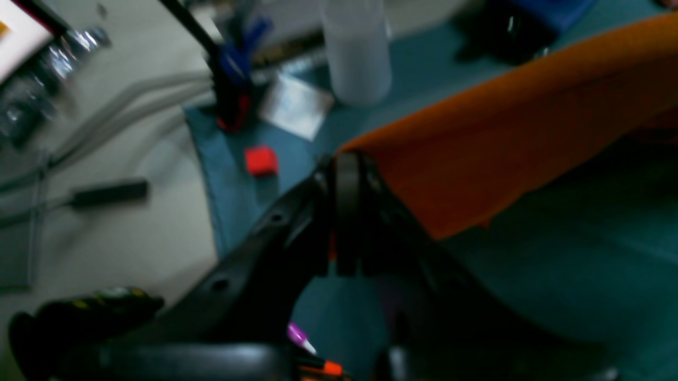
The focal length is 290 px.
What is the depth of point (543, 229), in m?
0.32
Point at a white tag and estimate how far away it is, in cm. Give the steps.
Pixel: (297, 103)
Edges: (266, 93), (324, 119)
Span in pixels = sqrt((324 - 266)**2 + (119 - 93)**2) = 64 px
Physical span ~ 9.0 cm
Depth = focal length * physical span / span in pixels = 290 * 9.0 / 64 = 40.8 cm
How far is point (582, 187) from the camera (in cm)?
32.1
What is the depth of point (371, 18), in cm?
27.3
